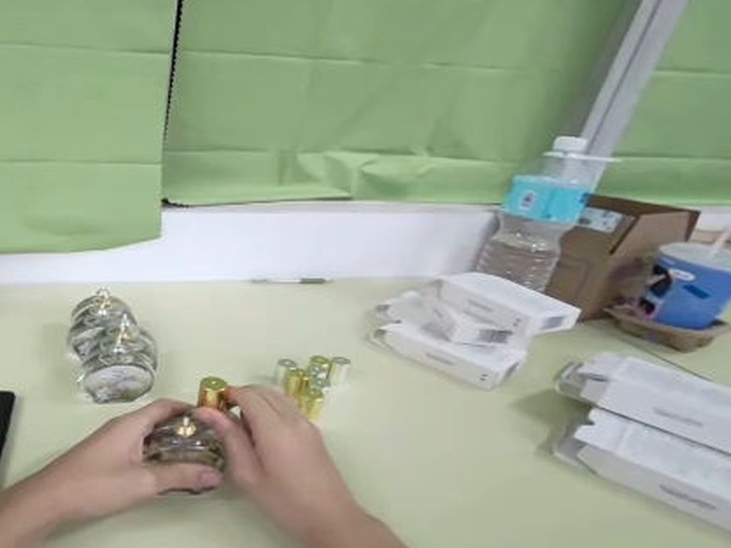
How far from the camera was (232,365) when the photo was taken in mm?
598

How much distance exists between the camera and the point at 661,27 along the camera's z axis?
964 millimetres

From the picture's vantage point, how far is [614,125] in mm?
1056

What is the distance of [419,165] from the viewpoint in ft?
3.257

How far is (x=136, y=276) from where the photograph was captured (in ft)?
2.396

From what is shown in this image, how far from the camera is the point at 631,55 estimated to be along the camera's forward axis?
97.6 centimetres

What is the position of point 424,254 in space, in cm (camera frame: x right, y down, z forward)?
(7.9, -4.4, 95.8)

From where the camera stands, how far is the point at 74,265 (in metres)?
0.679

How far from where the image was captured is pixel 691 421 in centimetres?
62.9

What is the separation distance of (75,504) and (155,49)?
63.0 centimetres

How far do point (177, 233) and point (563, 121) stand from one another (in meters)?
0.695

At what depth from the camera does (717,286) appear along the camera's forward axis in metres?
0.865

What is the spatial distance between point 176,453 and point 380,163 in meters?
0.710

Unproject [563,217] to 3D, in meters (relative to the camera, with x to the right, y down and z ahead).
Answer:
(0.229, -0.100, 0.840)

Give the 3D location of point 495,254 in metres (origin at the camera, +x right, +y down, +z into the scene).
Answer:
(0.164, -0.041, 0.901)
